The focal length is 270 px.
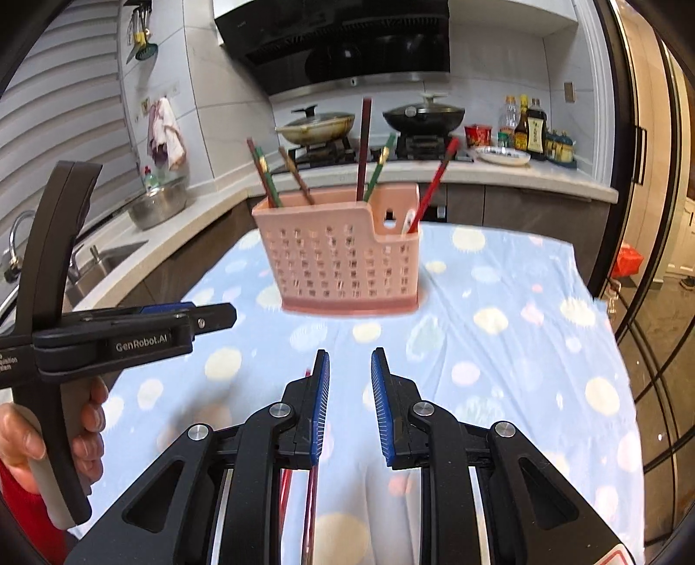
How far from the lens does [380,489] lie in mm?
173

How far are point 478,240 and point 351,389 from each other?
13.60 inches

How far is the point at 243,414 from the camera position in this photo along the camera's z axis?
0.242 metres

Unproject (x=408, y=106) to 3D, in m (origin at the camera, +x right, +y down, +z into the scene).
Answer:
(0.229, -0.712, 0.835)

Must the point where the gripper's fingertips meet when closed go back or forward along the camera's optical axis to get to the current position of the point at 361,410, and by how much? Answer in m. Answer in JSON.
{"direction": "forward", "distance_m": 0.107}

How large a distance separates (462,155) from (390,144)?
0.712m

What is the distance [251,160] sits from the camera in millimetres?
1082

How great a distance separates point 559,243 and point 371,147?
3.133 feet

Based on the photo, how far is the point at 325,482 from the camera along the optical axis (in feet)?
0.600

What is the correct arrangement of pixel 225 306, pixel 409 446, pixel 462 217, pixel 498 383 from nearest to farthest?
pixel 409 446 < pixel 225 306 < pixel 498 383 < pixel 462 217

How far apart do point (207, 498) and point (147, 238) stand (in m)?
0.847

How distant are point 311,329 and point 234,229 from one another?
26.47 inches

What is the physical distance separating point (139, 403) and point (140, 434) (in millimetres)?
52

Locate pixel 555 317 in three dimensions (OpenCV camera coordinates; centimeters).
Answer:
(27.3, 3.4, 27.8)

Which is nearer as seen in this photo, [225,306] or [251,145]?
[225,306]

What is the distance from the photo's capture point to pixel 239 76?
2.795ft

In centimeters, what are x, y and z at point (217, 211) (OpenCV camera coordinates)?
(-40.7, -25.1, 74.0)

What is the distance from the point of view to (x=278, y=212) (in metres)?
0.271

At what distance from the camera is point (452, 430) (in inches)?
2.58

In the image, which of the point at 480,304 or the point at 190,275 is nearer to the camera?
the point at 480,304

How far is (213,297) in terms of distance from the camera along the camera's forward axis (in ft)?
1.374

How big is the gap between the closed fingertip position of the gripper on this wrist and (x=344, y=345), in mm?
177

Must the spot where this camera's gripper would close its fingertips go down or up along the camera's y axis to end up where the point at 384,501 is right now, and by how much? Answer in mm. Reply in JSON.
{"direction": "down", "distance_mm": 128}

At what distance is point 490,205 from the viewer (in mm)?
715

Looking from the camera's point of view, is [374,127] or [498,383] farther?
[374,127]

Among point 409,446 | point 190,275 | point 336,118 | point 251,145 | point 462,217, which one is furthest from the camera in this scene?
point 336,118

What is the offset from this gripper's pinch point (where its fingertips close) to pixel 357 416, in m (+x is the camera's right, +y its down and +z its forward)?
(0.007, 0.078, 0.102)
